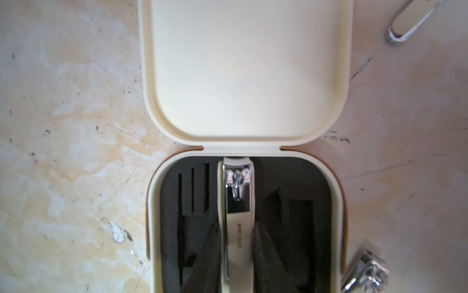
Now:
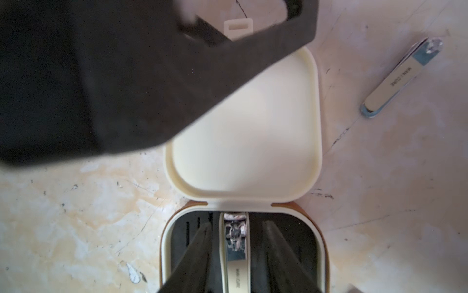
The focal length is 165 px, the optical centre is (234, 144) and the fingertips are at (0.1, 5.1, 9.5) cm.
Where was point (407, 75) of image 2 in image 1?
out of view
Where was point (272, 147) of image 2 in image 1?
[283, 81]
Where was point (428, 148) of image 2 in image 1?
[463, 81]
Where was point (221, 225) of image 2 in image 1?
[221, 174]
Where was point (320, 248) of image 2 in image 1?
[337, 197]
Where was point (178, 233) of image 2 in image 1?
[168, 187]
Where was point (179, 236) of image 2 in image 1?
[169, 190]
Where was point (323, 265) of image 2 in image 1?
[340, 216]
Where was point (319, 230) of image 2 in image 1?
[336, 176]
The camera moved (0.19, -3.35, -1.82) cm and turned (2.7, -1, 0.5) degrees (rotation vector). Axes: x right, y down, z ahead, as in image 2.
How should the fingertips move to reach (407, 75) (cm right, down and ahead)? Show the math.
In image 1: out of view, so can't triangulate
Estimated depth ≈ 11.3 cm
Right of the camera ≈ 12.0 cm
Down from the camera ≈ -4.4 cm
From the fingertips = (right, down, depth) − fingertips = (12.0, -4.4, 11.3) − (0.1, 5.1, 9.5) = (11.9, -9.5, 1.8) cm
Between the fingers? no
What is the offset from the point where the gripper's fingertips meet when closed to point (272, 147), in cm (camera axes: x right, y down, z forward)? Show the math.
In image 1: (283, 81)
Lens distortion: small
With the camera's turn undone = (283, 81) rotated by (-2.7, 1, -0.5) degrees = (285, 89)
Shift in y = 89 − 147 = -58 px
Pixels from centre = 89 − 144 = -55 px
Depth = (focal length × move down − pixels from centre × move ahead) ÷ shift = (165 × (-3.35) − (-55) × (-1.82)) ÷ (-58) = (-552.75 − 100.1) ÷ (-58) = -652.85 ÷ (-58) = 11.3 cm
Right of the camera = (x − centre x) × depth ÷ focal length = (272 − 234) × 11.3 ÷ 165 = 2.6 cm
Down from the camera = (y − centre y) × depth ÷ focal length = (147 − 144) × 11.3 ÷ 165 = 0.2 cm
From the fingertips = (right, down, depth) − fingertips = (2.6, 0.2, 11.3) − (0.1, 5.1, 9.5) = (2.5, -4.9, 1.8) cm
Between the fingers? no
